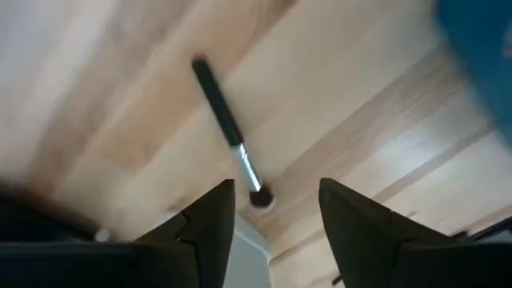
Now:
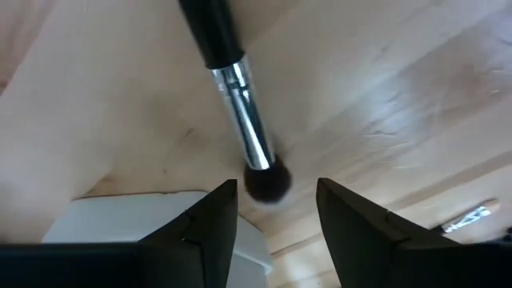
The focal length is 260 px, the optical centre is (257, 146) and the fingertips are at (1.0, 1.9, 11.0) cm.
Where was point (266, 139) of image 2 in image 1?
[258, 175]
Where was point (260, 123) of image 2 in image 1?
[253, 167]
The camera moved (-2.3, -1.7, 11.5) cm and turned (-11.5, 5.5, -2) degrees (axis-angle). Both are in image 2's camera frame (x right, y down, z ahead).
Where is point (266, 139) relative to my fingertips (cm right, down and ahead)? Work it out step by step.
In image 1: (258, 175)
Lens distortion: small
Corrected for the turn = (258, 175) rotated by (11.5, -5.5, 2) degrees = (233, 122)
Parallax in x = 233 - 266 = -33 px
Pixels from centre = 233 - 257 = -24 px
Depth = (focal length × move right - pixels from centre × move ahead) / parallax = (260 × (-2.3) - (-24) × 11.5) / (-33) = (-598 - (-276)) / (-33) = -322 / (-33) = 9.8 cm
Right of the camera = (x - centre x) × depth / focal length = (266 - 257) × 9.8 / 260 = 0.3 cm
Down from the camera = (y - centre y) × depth / focal length = (139 - 146) × 9.8 / 260 = -0.3 cm
From the fingertips = (right, down, depth) - fingertips = (0.3, -0.3, 9.8) - (1.0, 1.9, 11.0) = (-0.7, -2.2, -1.2) cm
Is that point where the fingertips would close? no
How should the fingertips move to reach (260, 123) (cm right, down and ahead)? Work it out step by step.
In image 1: (253, 167)
Lens distortion: small
Corrected for the turn = (253, 167) rotated by (11.5, -5.5, 2) degrees = (228, 114)
Parallax in x = 228 - 260 = -32 px
Pixels from centre = 228 - 257 = -29 px
Depth = (focal length × move right - pixels from centre × move ahead) / parallax = (260 × (-2.3) - (-29) × 11.5) / (-32) = (-598 - (-333.5)) / (-32) = -264.5 / (-32) = 8.3 cm
Right of the camera = (x - centre x) × depth / focal length = (260 - 257) × 8.3 / 260 = 0.1 cm
Down from the camera = (y - centre y) × depth / focal length = (123 - 146) × 8.3 / 260 = -0.7 cm
From the fingertips = (right, down, depth) - fingertips = (0.1, -0.7, 8.3) - (1.0, 1.9, 11.0) = (-0.9, -2.6, -2.7) cm
Is that point where the fingertips would close? no
